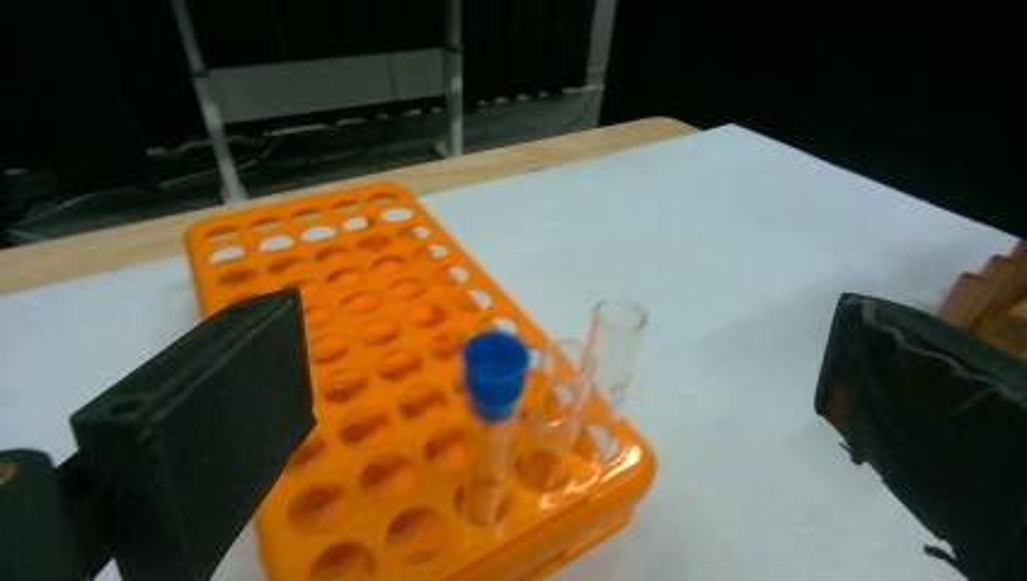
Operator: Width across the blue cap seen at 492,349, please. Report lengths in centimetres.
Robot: I'd estimate 1.4 centimetres.
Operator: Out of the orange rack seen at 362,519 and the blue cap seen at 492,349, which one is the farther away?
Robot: The orange rack.
